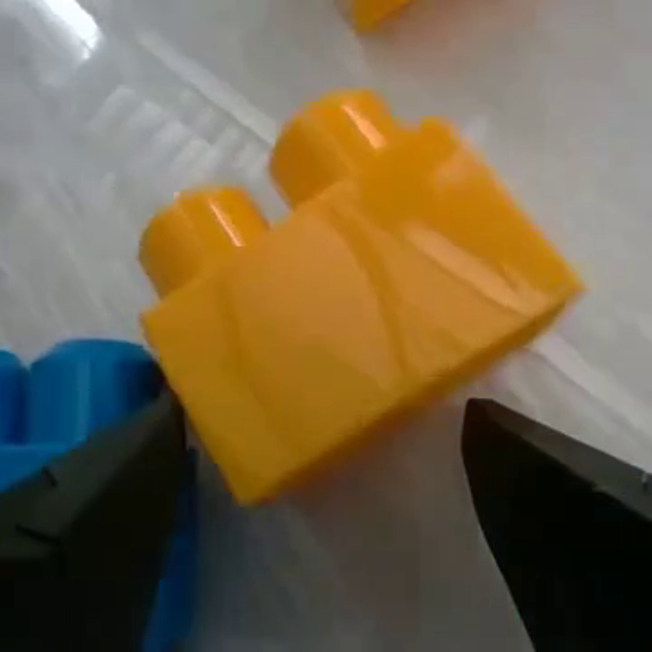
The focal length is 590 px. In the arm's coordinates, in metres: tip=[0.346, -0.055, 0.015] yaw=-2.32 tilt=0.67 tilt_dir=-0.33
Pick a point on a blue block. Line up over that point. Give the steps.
Blue block: at (6, 435)
Where the gripper would land: (330, 421)
Offset right in the image ~ -0.060 m
Offset up in the image ~ -0.003 m
Image right, in the arm's axes = (cos(yaw), sin(yaw)) = (cos(-2.32), sin(-2.32)) = (-0.681, -0.732)
Image up, in the arm's axes = (-sin(yaw), cos(yaw)) = (0.732, -0.681)
Move = offset right * image right + offset up * image up = -0.060 * (-0.681, -0.732) + (-0.003) * (0.732, -0.681) = (0.039, 0.046) m
Target = tip + move = (0.346, -0.055) + (0.039, 0.046) = (0.385, -0.009) m
Distance to move = sqrt(0.039**2 + 0.046**2) = 0.060 m
Lined up before the move (within 0.02 m)? 0.060 >= 0.02, so no
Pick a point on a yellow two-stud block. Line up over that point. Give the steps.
Yellow two-stud block: at (357, 292)
Where the gripper would land: (330, 421)
Offset right in the image ~ 0.009 m
Offset up in the image ~ 0.019 m
Image right, in the arm's axes = (cos(yaw), sin(yaw)) = (cos(-2.32), sin(-2.32)) = (-0.681, -0.732)
Image up, in the arm's axes = (-sin(yaw), cos(yaw)) = (0.732, -0.681)
Move = offset right * image right + offset up * image up = 0.009 * (-0.681, -0.732) + 0.019 * (0.732, -0.681) = (0.008, -0.020) m
Target = tip + move = (0.346, -0.055) + (0.008, -0.020) = (0.354, -0.075) m
Distance to move = sqrt(0.008**2 + (-0.020)**2) = 0.022 m
Lined up before the move (within 0.02 m)? 0.022 >= 0.02, so no
